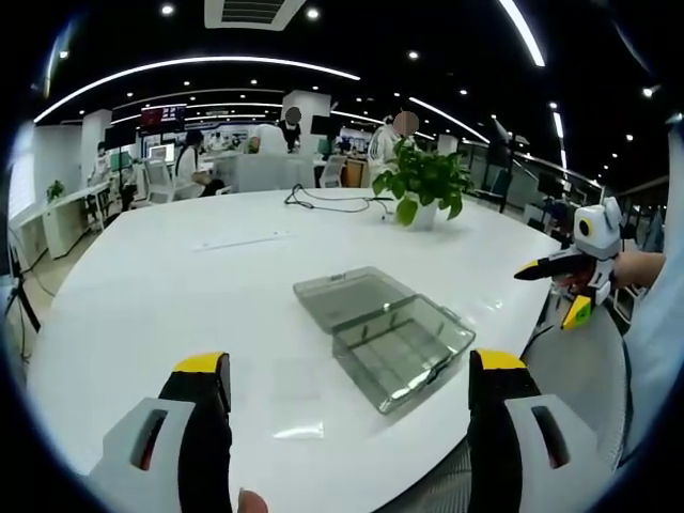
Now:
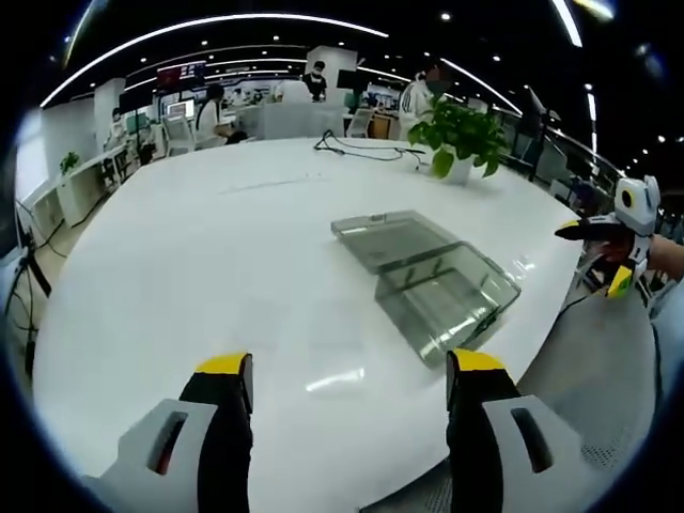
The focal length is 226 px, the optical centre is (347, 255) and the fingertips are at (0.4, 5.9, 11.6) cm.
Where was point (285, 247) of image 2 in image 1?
[252, 309]
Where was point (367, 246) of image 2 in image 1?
[325, 306]
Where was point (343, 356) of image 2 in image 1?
[303, 409]
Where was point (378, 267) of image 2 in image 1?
[333, 327]
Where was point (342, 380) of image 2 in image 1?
[303, 430]
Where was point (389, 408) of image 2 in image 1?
[347, 452]
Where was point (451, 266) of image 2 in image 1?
[409, 317]
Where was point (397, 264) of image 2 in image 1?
[352, 322]
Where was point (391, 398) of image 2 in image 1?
[349, 443]
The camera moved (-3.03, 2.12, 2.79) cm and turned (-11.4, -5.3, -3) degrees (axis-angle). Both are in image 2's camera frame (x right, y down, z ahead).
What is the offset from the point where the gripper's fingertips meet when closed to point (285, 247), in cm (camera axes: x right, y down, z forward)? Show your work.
Same point in image 1: (252, 309)
Lens distortion: too large to triangulate
Estimated depth ≈ 31.5 cm
Right of the camera ≈ -8.9 cm
Down from the camera ≈ -1.1 cm
Offset = (right, down, depth) − fingertips = (-8.9, -1.1, 31.5) − (0.4, 5.9, 11.6) = (-9.3, -7.0, 19.9) cm
Would the fingertips close on that exact spot? no
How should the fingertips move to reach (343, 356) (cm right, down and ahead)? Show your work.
Same point in image 1: (303, 409)
Lens distortion: too large to triangulate
Estimated depth ≈ 19.7 cm
Right of the camera ≈ -0.4 cm
Down from the camera ≈ 9.5 cm
Offset = (right, down, depth) − fingertips = (-0.4, 9.5, 19.7) − (0.4, 5.9, 11.6) = (-0.8, 3.6, 8.1) cm
Would the fingertips close on that exact spot? no
